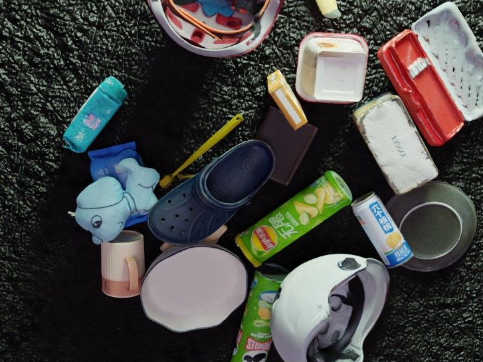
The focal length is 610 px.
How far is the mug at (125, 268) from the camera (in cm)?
113.2
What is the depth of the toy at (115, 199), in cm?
106.8
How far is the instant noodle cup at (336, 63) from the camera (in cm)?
99.3
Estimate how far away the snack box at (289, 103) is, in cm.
99.6
